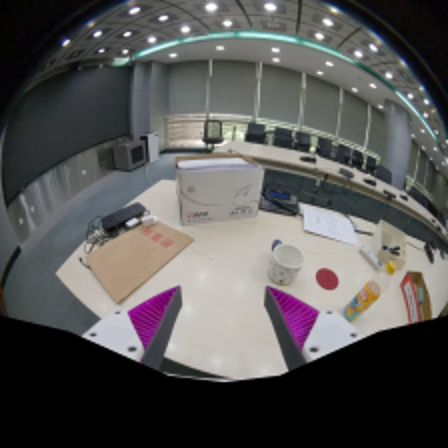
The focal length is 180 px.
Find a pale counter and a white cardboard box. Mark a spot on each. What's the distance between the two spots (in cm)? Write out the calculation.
Pale counter: pixel (221, 281), depth ≈ 48.0 cm
White cardboard box: pixel (217, 191), depth ≈ 61.9 cm
Gap in the image plane ≈ 28.1 cm
Depth gap = 61.9 − 48.0 = 13.9 cm
Total distance = √(gap in the image plane² + depth gap²) = √(28.1² + 13.9²) = 31.3 cm
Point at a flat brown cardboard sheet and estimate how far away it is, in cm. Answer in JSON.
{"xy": [137, 259], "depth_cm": 51.3}
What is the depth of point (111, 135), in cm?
293.7
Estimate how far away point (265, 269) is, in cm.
52.5
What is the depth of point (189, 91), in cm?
399.1
